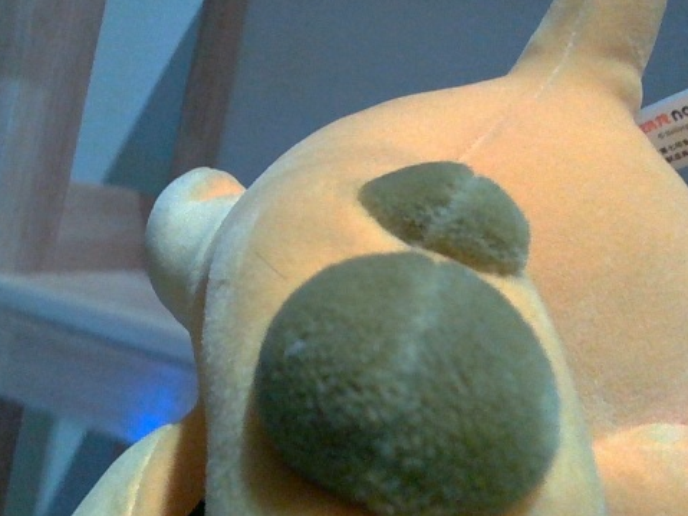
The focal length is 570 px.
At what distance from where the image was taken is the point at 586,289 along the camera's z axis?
0.386 ft

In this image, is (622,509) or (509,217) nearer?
(509,217)

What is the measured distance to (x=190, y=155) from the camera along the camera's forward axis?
1.920 feet

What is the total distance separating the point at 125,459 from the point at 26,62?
329 millimetres

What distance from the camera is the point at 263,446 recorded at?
0.206ft

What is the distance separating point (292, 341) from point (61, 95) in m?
0.39

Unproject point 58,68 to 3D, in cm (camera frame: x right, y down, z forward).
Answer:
(-19.5, -12.9, 37.1)

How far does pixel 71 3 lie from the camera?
0.37m

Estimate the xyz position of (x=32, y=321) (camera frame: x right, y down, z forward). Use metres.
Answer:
(-0.193, 0.039, 0.342)

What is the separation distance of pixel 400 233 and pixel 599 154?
0.09m

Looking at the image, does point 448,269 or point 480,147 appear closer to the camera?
point 448,269

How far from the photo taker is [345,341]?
0.187 ft

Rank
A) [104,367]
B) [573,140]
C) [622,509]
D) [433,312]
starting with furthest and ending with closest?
[104,367] → [573,140] → [622,509] → [433,312]

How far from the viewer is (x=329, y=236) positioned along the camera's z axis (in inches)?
2.90

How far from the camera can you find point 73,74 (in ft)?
1.27

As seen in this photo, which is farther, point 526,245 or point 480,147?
point 480,147

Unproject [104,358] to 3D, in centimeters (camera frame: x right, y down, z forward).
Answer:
(-14.0, 5.9, 32.8)

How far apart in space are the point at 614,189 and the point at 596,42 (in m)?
0.05

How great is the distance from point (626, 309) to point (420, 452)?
8.3 centimetres

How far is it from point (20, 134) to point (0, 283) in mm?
97

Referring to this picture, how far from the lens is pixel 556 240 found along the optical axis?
0.12 metres

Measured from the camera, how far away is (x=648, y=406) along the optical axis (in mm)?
117

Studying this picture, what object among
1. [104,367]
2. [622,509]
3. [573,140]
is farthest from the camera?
[104,367]
